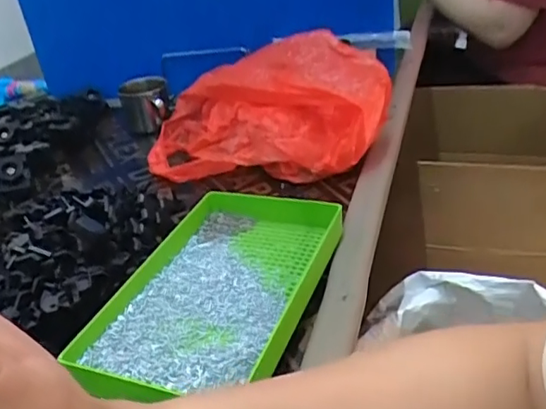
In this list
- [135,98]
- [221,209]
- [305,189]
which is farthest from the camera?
[135,98]

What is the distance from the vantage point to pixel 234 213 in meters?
0.584

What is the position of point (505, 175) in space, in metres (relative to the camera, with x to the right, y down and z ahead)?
(0.336, -0.042, 0.817)

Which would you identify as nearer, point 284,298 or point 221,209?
point 284,298

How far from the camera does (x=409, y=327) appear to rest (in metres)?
0.669

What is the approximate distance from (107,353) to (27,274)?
0.132 metres

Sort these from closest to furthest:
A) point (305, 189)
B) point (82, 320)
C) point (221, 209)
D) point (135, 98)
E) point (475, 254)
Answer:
point (82, 320) → point (221, 209) → point (305, 189) → point (135, 98) → point (475, 254)

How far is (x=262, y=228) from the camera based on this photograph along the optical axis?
564mm

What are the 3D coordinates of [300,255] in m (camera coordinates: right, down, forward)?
(0.026, 0.047, 0.523)

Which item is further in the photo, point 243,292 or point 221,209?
point 221,209

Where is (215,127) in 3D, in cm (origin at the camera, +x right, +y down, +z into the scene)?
(-7.2, -9.7, 71.2)

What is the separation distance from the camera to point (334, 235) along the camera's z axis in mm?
532

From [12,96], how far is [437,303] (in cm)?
77.4

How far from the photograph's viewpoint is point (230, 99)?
72.8cm

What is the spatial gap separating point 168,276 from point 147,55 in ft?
2.377

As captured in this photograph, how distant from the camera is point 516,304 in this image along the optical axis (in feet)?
2.167

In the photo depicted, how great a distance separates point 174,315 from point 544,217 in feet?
2.164

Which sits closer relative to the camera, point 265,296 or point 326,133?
point 265,296

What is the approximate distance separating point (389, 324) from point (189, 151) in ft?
1.092

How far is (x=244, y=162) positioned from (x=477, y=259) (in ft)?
1.653

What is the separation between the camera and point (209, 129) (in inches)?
28.28

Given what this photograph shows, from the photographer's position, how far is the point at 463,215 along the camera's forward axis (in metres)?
0.885

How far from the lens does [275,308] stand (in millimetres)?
462
